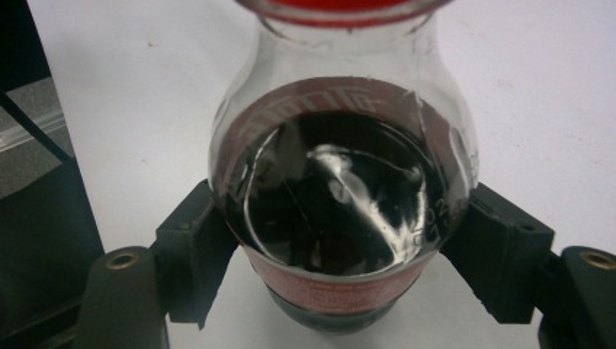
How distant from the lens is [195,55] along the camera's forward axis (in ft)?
0.869

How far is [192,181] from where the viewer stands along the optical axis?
7.66 inches

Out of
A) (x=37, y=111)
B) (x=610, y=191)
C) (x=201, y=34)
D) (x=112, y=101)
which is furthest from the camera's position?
(x=37, y=111)

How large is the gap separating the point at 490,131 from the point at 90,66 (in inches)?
12.39

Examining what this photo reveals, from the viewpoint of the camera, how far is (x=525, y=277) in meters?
0.070

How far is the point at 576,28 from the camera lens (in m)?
0.247

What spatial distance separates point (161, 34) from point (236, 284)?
0.800 feet

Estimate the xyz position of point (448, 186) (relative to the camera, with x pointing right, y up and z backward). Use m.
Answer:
(0.032, -0.003, -0.072)

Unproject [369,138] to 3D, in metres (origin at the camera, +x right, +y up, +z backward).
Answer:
(0.013, 0.008, -0.068)

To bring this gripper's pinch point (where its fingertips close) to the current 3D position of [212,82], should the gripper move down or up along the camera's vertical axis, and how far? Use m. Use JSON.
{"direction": "up", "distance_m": 0.078}

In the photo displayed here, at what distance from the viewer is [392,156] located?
2.67 inches

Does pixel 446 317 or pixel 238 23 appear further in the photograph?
pixel 238 23

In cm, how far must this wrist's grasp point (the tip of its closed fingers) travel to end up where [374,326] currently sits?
7.2

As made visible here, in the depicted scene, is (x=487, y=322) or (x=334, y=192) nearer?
(x=334, y=192)

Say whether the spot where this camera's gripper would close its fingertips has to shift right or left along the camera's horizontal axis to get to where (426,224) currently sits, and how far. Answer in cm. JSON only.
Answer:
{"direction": "right", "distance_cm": 1.7}

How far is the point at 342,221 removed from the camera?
66 millimetres

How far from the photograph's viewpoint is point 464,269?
0.280 feet

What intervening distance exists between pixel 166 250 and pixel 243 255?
100 millimetres

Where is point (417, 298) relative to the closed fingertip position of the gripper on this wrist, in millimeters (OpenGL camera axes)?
(43, -52, -34)

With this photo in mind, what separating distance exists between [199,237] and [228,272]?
0.099m

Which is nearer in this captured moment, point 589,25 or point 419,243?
point 419,243

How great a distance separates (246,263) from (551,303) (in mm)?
130

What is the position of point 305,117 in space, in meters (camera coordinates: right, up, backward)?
(0.000, 0.012, -0.069)

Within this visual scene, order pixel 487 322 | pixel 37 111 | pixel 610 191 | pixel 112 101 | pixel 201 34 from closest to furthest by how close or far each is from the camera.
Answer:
pixel 487 322, pixel 610 191, pixel 112 101, pixel 201 34, pixel 37 111

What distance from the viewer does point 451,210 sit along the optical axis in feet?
0.240

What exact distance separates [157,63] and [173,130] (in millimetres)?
82

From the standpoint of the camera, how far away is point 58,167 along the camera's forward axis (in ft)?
1.069
